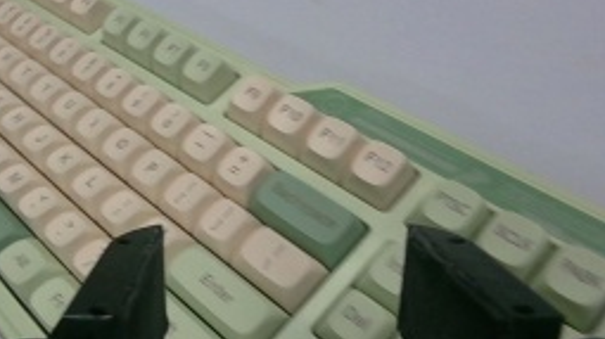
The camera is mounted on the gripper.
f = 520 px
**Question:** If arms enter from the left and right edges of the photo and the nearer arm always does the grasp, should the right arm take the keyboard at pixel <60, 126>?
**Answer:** no

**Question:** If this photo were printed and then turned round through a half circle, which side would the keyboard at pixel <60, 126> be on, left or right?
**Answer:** right

